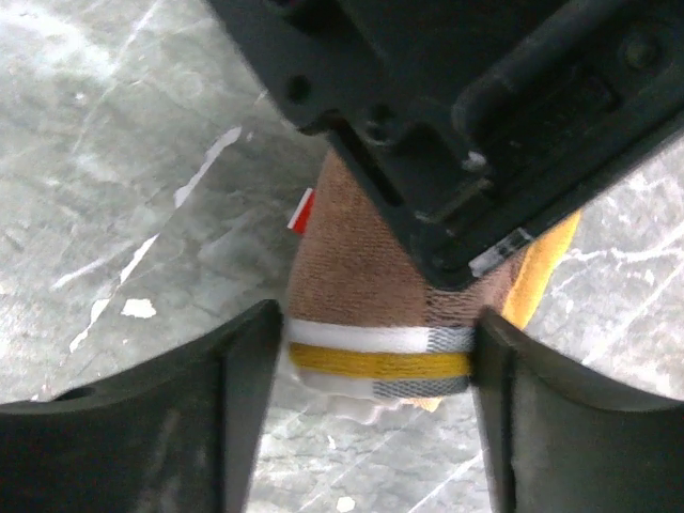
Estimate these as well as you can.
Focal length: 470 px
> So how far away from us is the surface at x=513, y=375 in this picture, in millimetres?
Around 90mm.
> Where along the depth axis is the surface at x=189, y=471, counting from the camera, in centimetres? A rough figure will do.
Around 9cm.
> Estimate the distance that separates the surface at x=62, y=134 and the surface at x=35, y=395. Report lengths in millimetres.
Around 76mm.
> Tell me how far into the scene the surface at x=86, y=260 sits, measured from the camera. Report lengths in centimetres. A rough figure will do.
Around 14cm.
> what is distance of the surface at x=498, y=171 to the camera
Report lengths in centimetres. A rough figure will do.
Around 6cm.
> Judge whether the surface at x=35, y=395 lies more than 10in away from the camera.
No.
